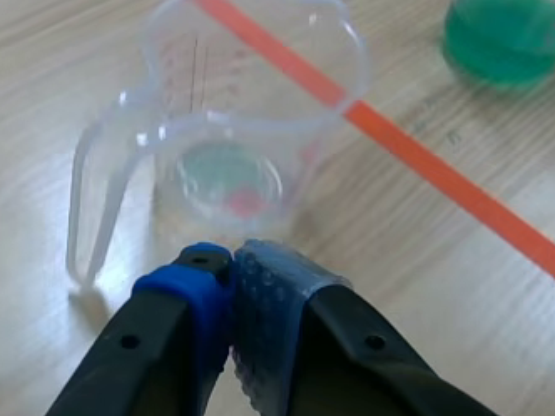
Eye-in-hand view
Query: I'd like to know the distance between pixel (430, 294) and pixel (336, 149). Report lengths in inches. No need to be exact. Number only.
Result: 4
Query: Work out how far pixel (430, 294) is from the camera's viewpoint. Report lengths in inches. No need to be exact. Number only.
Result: 13
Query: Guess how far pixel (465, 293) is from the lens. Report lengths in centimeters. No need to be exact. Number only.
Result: 32
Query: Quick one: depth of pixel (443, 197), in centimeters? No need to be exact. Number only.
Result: 36
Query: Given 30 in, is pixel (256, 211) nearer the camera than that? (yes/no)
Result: Yes.
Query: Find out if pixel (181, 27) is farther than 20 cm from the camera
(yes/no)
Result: Yes.
